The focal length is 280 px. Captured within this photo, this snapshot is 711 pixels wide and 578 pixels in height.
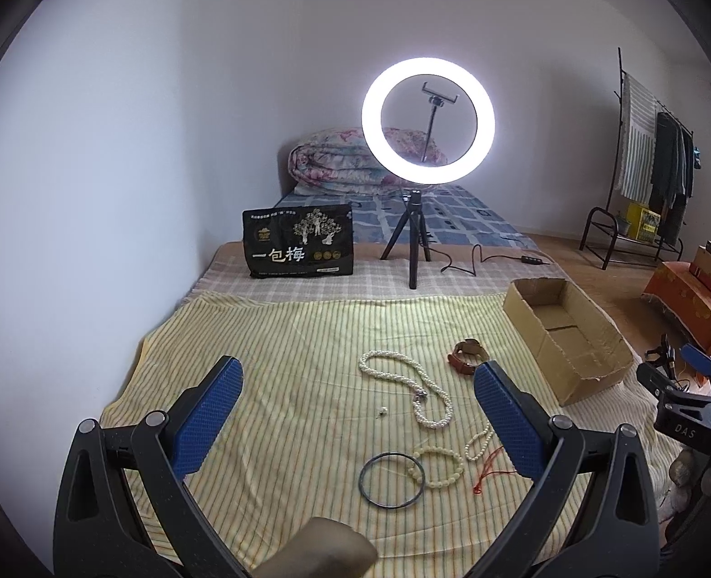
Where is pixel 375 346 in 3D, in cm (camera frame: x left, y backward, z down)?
(-3.0, -42.9, 8.9)

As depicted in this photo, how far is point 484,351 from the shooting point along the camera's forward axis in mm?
391

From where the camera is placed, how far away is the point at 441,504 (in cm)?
22.0

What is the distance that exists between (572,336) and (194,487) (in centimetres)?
64.3

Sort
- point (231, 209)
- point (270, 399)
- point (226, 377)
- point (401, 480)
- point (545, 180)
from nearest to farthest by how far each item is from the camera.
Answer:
point (226, 377)
point (401, 480)
point (270, 399)
point (231, 209)
point (545, 180)

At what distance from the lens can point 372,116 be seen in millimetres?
442

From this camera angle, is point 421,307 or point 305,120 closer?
point 421,307

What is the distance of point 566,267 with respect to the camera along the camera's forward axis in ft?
4.50

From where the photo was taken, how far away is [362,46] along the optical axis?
1.20 meters

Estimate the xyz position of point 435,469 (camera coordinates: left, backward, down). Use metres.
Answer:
(-0.089, -0.258, 0.204)

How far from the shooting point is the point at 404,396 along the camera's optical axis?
0.35 meters

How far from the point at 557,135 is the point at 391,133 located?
4.481 ft

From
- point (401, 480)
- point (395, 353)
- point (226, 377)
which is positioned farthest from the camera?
point (395, 353)

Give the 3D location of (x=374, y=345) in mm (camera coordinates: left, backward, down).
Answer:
(-30, -431, 87)

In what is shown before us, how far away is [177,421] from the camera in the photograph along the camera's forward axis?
65 millimetres

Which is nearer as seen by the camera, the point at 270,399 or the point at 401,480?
the point at 401,480

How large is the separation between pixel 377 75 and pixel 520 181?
119.8 centimetres

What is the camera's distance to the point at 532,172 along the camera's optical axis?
5.162 feet

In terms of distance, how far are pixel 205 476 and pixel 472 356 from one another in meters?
0.41

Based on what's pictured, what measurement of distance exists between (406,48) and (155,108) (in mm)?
1566

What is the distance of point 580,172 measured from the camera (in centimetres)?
150.2

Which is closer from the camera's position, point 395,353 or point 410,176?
point 395,353

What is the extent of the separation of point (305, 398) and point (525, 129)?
2027mm
